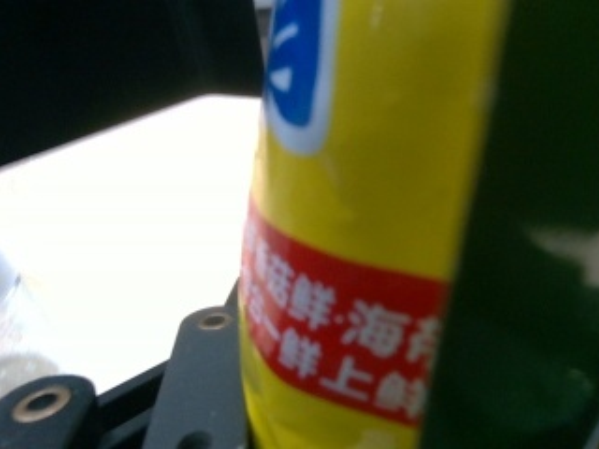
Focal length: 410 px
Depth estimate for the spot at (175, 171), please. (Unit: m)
0.444 m, roughly.

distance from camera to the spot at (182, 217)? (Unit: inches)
Approximately 13.8 in.

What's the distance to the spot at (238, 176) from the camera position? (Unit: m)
It's about 0.406 m away.

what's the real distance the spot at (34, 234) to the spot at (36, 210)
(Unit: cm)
Roughly 5.4 cm.

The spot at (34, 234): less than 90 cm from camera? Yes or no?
yes

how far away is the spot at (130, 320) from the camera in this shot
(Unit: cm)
Close to 24.7 cm.

